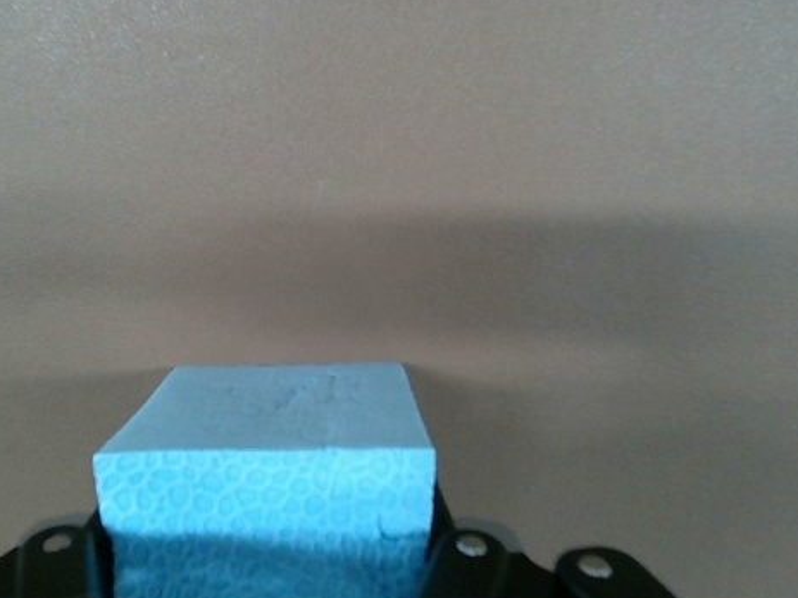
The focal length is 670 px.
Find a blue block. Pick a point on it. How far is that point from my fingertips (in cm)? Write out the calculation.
Where the fingertips would meet: at (287, 483), depth ≈ 16.4 cm
Blue block: at (268, 492), depth ≈ 12.1 cm
Forward = object depth − fingertip depth = 12.1 − 16.4 = -4.3 cm
Right of the fingertips ≈ -0.1 cm
Down from the fingertips ≈ -1.4 cm
Total distance = √(forward² + right² + down²) = √((-4.3)² + (-0.1)² + (-1.4)²) = 4.5 cm
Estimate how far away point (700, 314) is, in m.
0.171
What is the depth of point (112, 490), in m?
0.119
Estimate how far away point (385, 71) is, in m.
0.162
